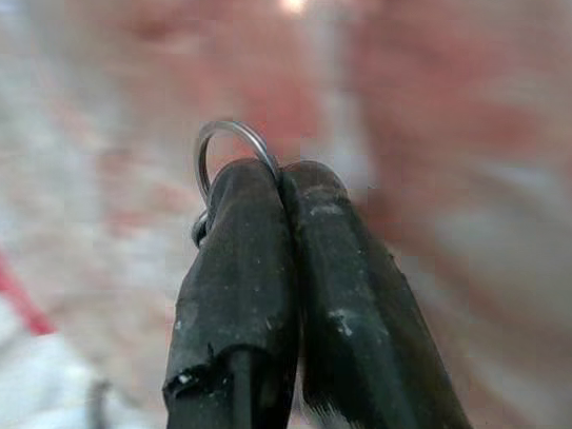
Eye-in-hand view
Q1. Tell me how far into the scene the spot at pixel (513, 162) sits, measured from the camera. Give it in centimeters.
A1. approximately 9.1 cm

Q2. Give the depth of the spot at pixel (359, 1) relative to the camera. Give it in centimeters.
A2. approximately 9.3 cm

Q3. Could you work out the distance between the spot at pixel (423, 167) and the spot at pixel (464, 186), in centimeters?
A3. approximately 1.0 cm

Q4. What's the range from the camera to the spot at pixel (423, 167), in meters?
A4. approximately 0.103 m

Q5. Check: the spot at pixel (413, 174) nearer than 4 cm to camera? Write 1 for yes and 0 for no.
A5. 0

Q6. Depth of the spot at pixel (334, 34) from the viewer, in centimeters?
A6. approximately 10.1 cm

